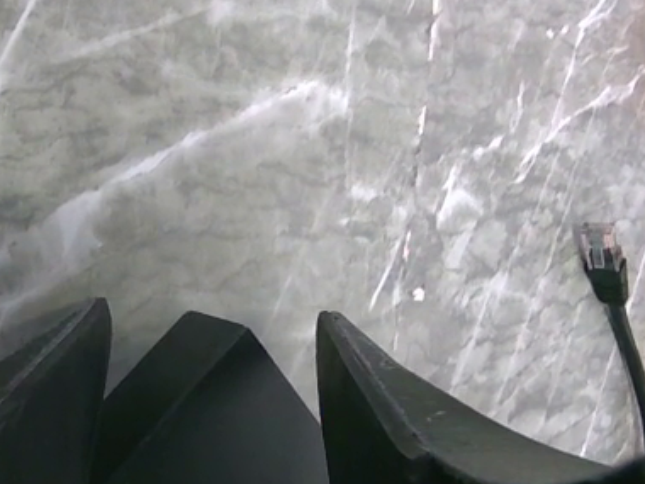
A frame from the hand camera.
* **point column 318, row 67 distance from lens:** 19.0 cm
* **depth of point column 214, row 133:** 16.8 cm
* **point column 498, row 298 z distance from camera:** 25.8 cm
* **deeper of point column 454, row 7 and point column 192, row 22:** point column 454, row 7
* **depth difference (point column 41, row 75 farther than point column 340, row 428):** 2.1 cm
